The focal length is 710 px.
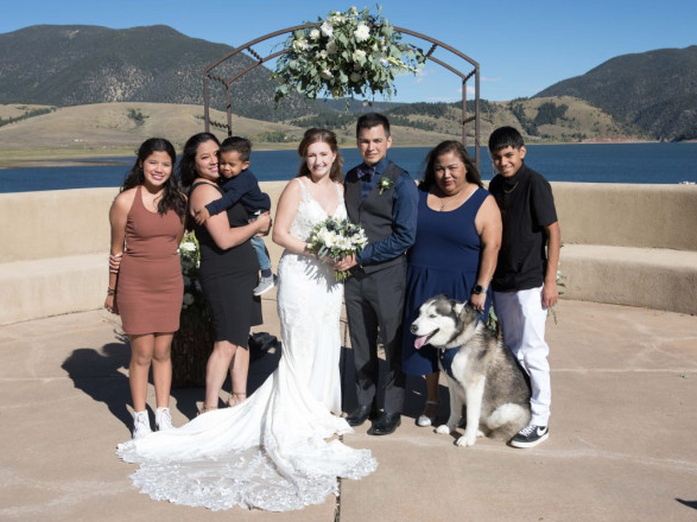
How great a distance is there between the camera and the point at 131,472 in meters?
4.33

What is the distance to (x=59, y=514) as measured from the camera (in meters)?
3.84

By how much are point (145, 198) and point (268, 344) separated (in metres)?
2.84

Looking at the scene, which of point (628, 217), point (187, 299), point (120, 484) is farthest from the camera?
point (628, 217)

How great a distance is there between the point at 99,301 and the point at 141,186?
4.67m

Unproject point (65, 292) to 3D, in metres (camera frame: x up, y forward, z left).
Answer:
(-0.37, 8.41, 3.33)

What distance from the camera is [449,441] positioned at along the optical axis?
4.75 m

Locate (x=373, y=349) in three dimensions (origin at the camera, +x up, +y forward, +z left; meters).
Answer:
(-0.61, 4.94, -0.17)

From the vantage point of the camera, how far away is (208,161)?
469 cm

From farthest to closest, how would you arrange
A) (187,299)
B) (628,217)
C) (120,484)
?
(628,217), (187,299), (120,484)

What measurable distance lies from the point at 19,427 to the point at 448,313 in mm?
3183

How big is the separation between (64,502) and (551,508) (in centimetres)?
267

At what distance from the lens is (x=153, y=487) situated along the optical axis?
4.07 meters

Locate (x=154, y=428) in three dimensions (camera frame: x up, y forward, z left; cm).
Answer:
(-118, 502, 136)

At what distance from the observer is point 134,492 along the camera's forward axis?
13.3 ft

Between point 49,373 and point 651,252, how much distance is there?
7.12m

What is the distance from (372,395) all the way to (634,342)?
11.2 feet

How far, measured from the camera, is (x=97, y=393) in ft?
19.3

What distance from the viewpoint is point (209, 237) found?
4709mm

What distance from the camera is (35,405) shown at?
560 centimetres

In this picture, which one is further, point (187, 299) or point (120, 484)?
point (187, 299)

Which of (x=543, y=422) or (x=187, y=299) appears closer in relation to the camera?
(x=543, y=422)

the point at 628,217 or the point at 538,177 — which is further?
the point at 628,217
